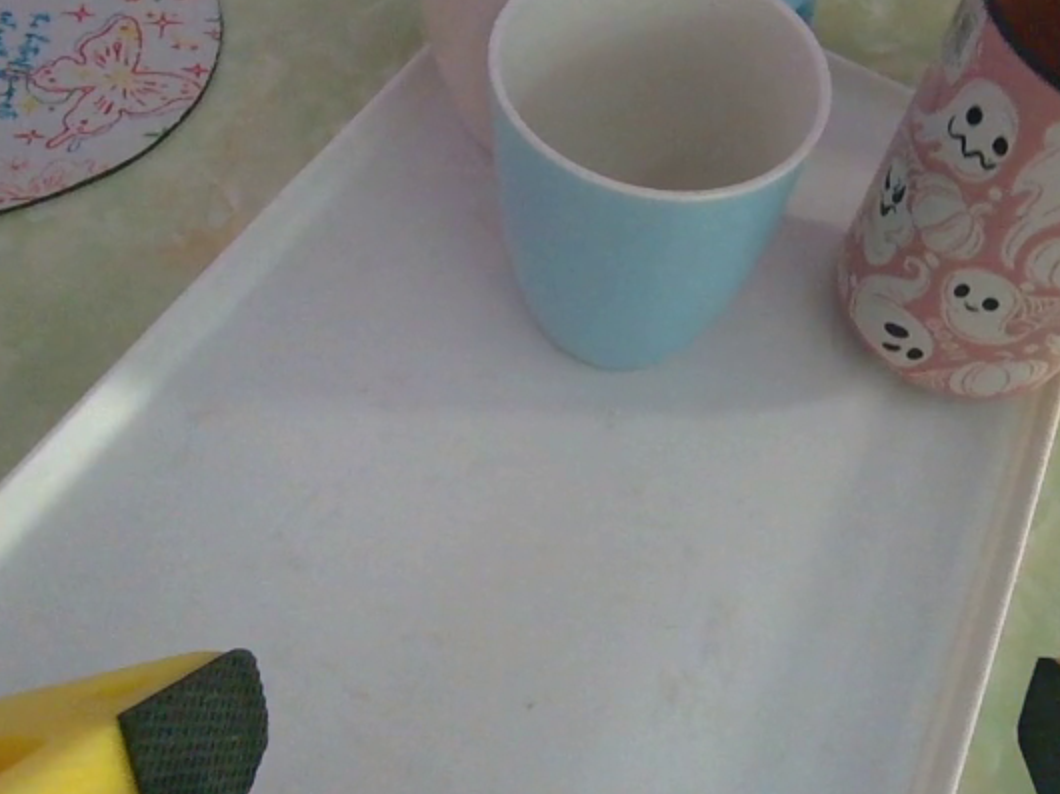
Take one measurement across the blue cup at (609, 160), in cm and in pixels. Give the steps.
Actual size ≈ 7.5 cm
Opposite edges: (495, 160), (807, 160)
Apparent size = 807 - 495 = 312 px
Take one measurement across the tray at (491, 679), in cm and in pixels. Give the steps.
Actual size ≈ 31.6 cm
Opposite edges: (17, 468), (1043, 468)
Apparent size = 1043 - 17 = 1026 px
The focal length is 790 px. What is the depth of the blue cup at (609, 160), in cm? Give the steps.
Distance from the camera = focal length × actual size / apparent size = 790 × 7.5 / 312 = 19.0 cm
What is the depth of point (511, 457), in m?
0.250
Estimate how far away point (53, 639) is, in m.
0.210
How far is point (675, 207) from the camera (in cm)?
17.3
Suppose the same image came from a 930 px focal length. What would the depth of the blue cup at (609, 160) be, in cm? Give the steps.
Distance from the camera = focal length × actual size / apparent size = 930 × 7.5 / 312 = 22.4 cm
